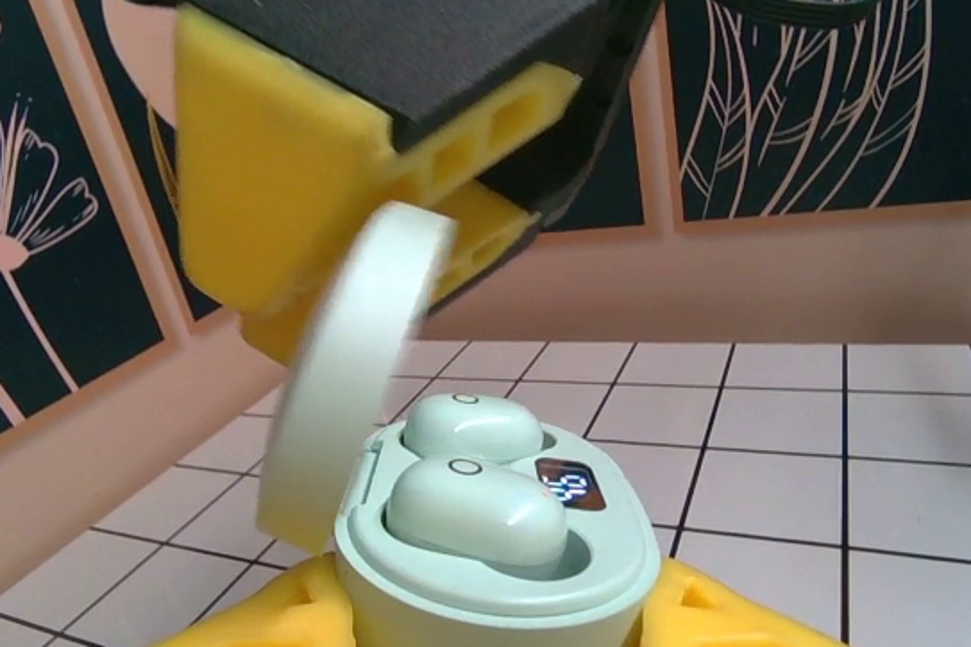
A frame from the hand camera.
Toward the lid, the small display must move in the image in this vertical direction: up.
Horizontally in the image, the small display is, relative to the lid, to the right.
